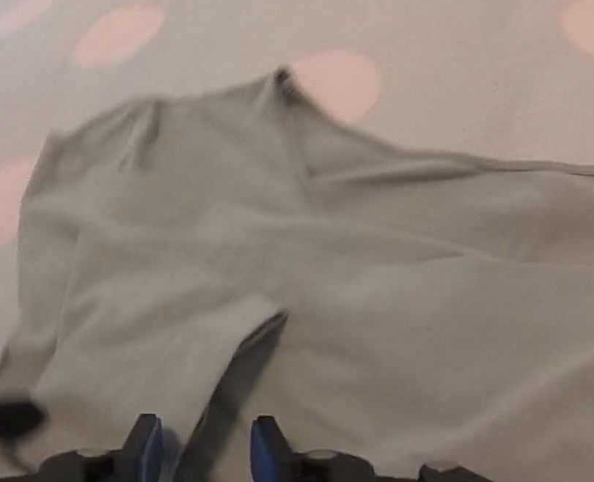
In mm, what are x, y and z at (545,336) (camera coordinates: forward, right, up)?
(171, 85, -30)

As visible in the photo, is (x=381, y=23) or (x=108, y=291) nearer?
(x=108, y=291)

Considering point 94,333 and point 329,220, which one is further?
point 329,220

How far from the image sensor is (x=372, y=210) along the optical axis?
21.2cm

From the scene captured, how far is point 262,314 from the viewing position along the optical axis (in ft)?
0.60

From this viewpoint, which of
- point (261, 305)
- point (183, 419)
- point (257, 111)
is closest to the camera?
point (183, 419)

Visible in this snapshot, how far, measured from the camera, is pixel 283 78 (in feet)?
0.83

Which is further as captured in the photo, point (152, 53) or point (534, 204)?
point (152, 53)

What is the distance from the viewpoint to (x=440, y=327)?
0.18 m

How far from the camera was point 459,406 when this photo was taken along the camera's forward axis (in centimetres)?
16.4

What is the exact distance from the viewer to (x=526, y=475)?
0.15 m

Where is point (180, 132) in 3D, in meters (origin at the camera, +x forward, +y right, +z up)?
(0.259, -0.055, 0.053)

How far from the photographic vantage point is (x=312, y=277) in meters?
0.20

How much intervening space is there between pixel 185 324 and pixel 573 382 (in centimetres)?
13.0

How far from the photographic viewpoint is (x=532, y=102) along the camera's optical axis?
0.23 meters

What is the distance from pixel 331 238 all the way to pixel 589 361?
4.08 inches

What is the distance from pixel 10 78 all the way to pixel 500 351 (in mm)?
369

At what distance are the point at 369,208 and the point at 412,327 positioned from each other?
53 mm

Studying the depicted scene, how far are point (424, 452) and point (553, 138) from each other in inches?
5.59

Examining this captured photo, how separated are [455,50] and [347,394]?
178mm

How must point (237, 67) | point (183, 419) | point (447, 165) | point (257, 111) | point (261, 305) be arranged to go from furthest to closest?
point (237, 67) > point (257, 111) > point (447, 165) > point (261, 305) > point (183, 419)

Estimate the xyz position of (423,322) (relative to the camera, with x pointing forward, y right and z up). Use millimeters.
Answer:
(182, 43, -27)

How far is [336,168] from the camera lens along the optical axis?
8.95 inches
